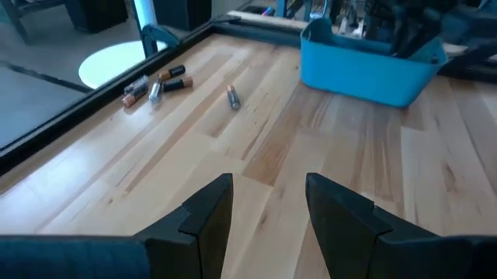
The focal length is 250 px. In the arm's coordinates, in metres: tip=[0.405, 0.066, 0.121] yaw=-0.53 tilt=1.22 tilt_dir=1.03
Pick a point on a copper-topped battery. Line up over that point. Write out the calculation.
Copper-topped battery: at (176, 70)
Going straight down, the gripper lands: below the picture
Offset right in the picture ~ -0.137 m
Offset up in the picture ~ 0.341 m
Picture right, in the arm's axes = (cos(yaw), sin(yaw)) = (cos(-0.53), sin(-0.53)) = (0.863, -0.506)
Picture up, in the arm's axes = (-sin(yaw), cos(yaw)) = (0.506, 0.863)
Move = offset right * picture right + offset up * picture up = -0.137 * (0.863, -0.506) + 0.341 * (0.506, 0.863) = (0.054, 0.364) m
Goal = tip + move = (0.405, 0.066) + (0.054, 0.364) = (0.459, 0.430) m
Distance to move = sqrt(0.054**2 + 0.364**2) = 0.368 m
Lined up to begin with (within 0.02 m)? 0.368 >= 0.02, so no
